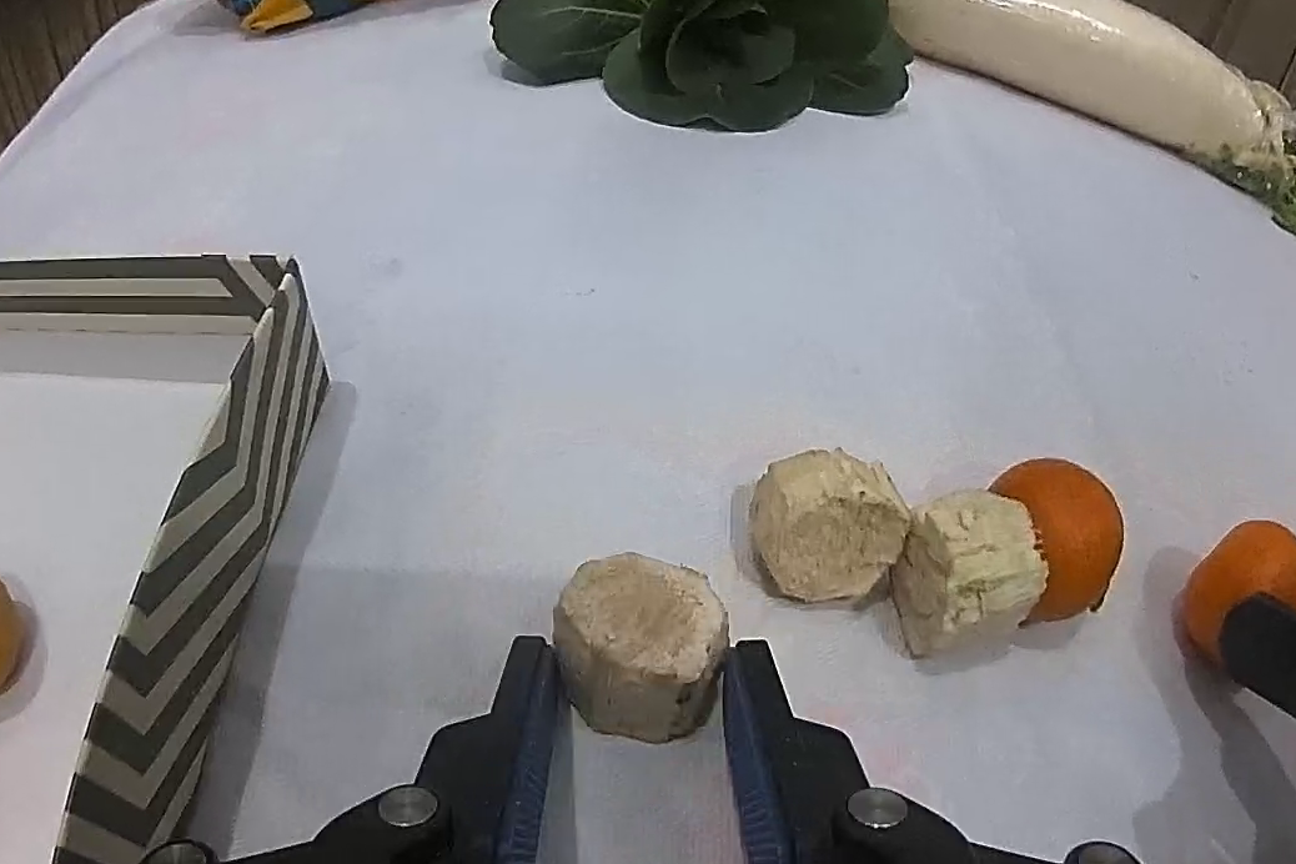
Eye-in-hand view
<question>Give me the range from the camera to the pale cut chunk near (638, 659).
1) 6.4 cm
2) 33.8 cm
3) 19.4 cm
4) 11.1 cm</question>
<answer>4)</answer>
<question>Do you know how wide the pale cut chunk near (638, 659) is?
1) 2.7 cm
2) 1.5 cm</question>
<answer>1)</answer>
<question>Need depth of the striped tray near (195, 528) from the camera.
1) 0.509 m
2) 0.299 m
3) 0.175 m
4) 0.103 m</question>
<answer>4)</answer>
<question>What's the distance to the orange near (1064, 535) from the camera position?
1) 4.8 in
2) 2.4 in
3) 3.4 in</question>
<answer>1)</answer>
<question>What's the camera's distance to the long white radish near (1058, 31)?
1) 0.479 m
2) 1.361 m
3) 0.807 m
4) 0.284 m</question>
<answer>4)</answer>
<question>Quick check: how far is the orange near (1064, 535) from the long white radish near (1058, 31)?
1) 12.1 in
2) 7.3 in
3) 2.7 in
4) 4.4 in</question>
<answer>1)</answer>
